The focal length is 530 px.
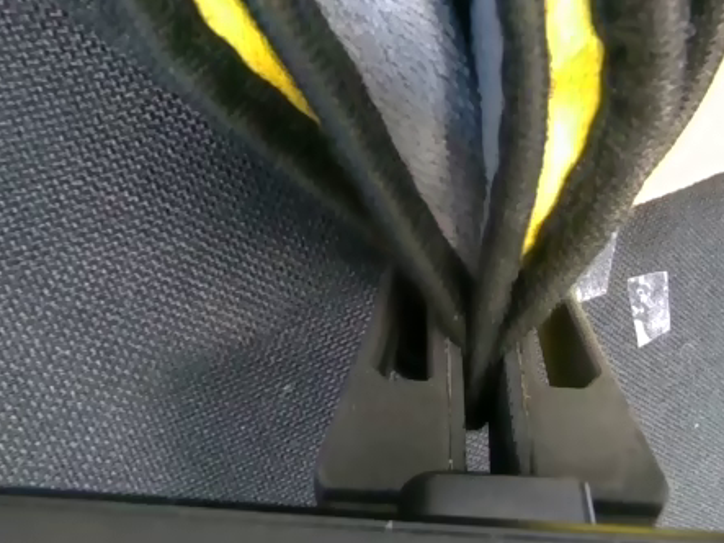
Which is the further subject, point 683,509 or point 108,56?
point 683,509

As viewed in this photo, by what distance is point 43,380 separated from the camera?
97 mm

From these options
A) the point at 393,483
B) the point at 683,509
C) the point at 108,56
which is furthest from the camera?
the point at 683,509

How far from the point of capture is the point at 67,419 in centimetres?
10.0

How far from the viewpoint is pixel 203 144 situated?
106mm

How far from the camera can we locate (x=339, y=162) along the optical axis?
89 mm

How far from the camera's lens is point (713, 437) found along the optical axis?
0.20 metres

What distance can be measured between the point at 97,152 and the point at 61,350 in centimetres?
3.6

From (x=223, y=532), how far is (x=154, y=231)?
67 millimetres

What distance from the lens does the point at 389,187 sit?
3.33 inches

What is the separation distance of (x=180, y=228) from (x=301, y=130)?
0.03 m

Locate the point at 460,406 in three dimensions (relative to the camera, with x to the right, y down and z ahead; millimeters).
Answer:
(15, 20, 78)

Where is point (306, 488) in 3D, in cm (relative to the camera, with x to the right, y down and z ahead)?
(-1.2, 5.0, 12.2)

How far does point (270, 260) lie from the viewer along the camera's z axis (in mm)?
114

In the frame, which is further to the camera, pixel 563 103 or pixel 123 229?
pixel 123 229

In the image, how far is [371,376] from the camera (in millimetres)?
82

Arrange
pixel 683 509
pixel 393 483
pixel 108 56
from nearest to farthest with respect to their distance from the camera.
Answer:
pixel 393 483 → pixel 108 56 → pixel 683 509

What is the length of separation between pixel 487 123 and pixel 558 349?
1.56 inches

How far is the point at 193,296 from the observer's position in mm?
107

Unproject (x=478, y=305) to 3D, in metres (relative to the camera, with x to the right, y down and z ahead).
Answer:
(0.019, 0.005, 0.086)

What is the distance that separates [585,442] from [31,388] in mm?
93

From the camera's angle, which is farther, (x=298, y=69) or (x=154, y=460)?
(x=154, y=460)
